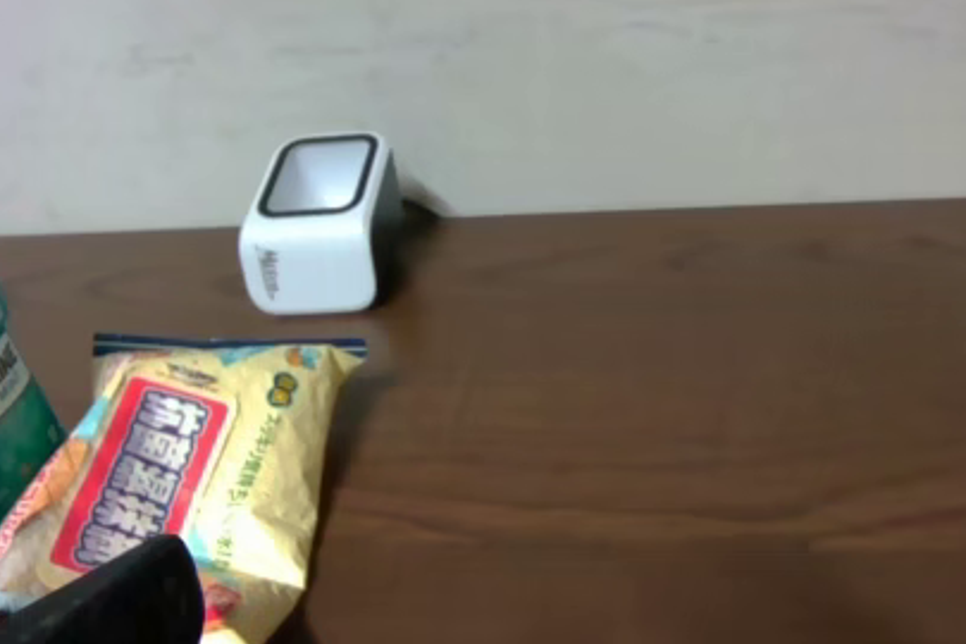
Prompt: Is the chips bag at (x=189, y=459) at a distance of less than 40 centimetres from the tips of the gripper fingers?
Response: yes

